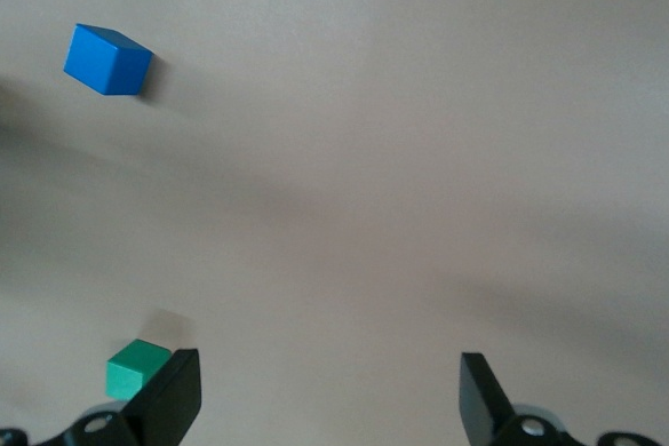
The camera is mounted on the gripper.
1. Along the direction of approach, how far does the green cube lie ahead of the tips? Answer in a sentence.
The green cube lies ahead of the gripper tips, along the gripper axis, by 32.2 cm.
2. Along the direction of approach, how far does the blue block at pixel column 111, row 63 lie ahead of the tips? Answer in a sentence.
The blue block at pixel column 111, row 63 lies ahead of the gripper tips, along the gripper axis, by 27.2 cm.
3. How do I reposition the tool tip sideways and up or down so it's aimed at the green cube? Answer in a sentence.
The sideways and vertical offset from the gripper's axis to the green cube is 25.2 cm left and 16.9 cm down.
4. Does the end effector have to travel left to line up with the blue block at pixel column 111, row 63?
Yes.
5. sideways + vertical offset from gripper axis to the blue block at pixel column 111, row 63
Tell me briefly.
You'd move 22.5 cm left and 16.0 cm up.
